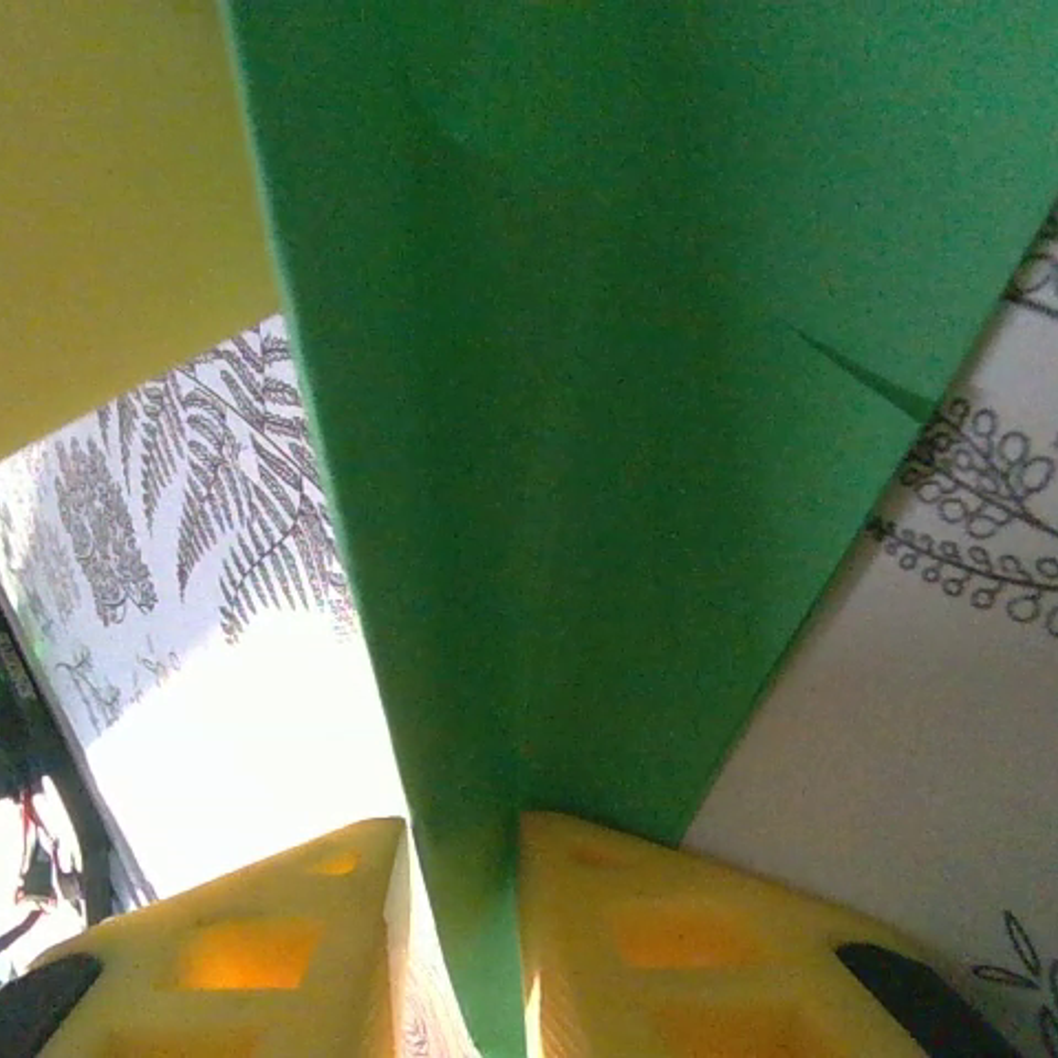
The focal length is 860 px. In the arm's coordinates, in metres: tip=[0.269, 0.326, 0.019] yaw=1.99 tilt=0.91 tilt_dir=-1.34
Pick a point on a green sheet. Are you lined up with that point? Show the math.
Green sheet: pixel (638, 276)
Going straight down, the gripper lands at: (467, 856)
Offset right in the image ≈ 0.017 m
Offset up in the image ≈ 0.059 m
Image right, in the arm's axes = (cos(yaw), sin(yaw)) = (cos(1.99), sin(1.99)) = (-0.407, 0.913)
Image up, in the arm's axes = (-sin(yaw), cos(yaw)) = (-0.913, -0.407)
Move = offset right × image right + offset up × image up = 0.017 × (-0.407, 0.913) + 0.059 × (-0.913, -0.407) = (-0.061, -0.008) m
Target = tip + move = (0.269, 0.326) + (-0.061, -0.008) = (0.208, 0.318) m
Length of the move = √((-0.061)² + (-0.008)²) = 0.062 m
Lined up (within 0.02 m)? 0.062 ≥ 0.02, so no
